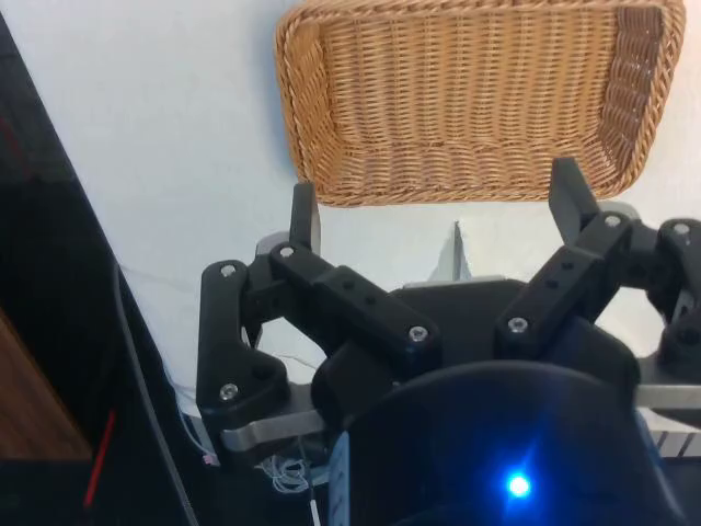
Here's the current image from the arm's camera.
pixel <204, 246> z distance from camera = 0.73 m.
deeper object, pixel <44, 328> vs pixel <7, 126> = Pixel <7, 126>.
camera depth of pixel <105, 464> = 1.15 m.
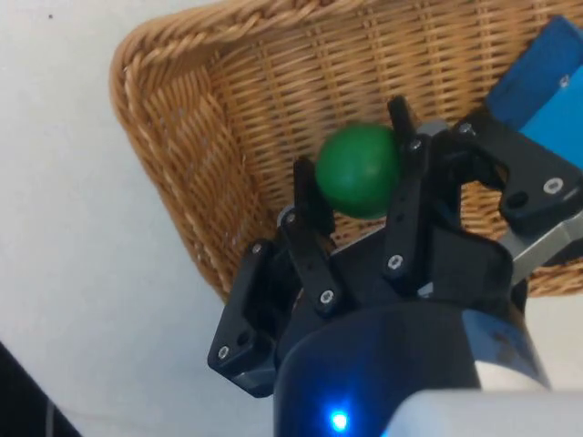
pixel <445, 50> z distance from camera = 0.27 m.
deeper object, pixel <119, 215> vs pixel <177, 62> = Pixel <119, 215>.
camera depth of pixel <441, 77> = 0.28 m.
